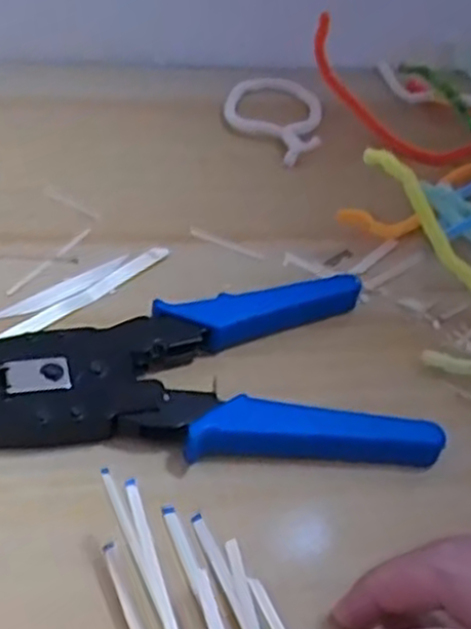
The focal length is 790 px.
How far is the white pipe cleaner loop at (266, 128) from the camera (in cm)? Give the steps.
Edges: (233, 85), (320, 143)
Actual size ~ 6.8 cm
Size in pixels = sqrt((320 - 233)**2 + (143 - 85)**2) = 105 px
Distance from the camera = focal length * actual size / size in pixels = 790 * 6.8 / 105 = 51.2 cm
